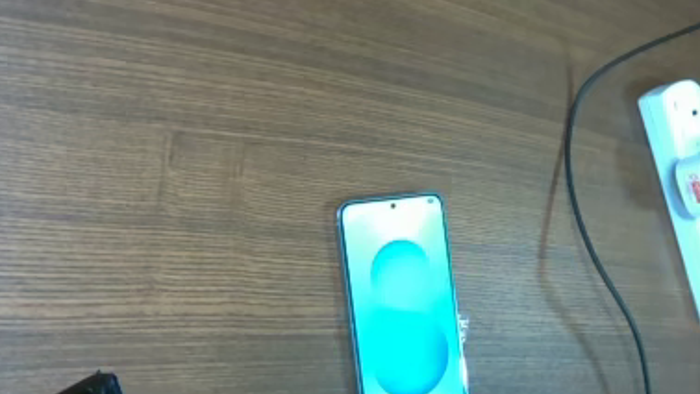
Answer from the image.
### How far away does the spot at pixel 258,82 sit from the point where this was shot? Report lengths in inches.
Roughly 13.6 in

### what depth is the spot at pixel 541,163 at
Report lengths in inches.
Roughly 16.7 in

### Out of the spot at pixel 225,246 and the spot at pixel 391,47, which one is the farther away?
The spot at pixel 391,47

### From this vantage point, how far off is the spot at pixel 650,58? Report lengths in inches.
Roughly 19.0 in

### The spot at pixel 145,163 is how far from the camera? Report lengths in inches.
Roughly 12.6 in

